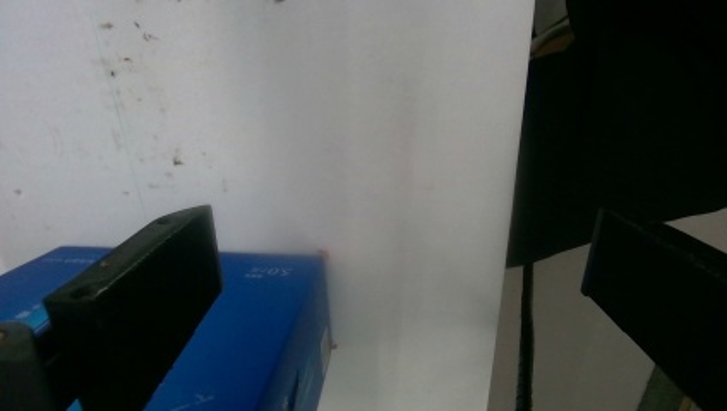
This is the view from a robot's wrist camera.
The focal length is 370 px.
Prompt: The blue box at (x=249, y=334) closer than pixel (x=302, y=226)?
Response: yes

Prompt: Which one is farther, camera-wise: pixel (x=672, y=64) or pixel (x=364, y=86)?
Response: pixel (x=672, y=64)

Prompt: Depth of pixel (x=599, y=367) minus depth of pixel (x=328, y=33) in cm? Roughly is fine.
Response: about 82 cm

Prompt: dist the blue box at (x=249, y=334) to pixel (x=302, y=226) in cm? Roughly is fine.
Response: about 10 cm

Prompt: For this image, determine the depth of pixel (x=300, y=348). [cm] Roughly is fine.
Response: about 24 cm

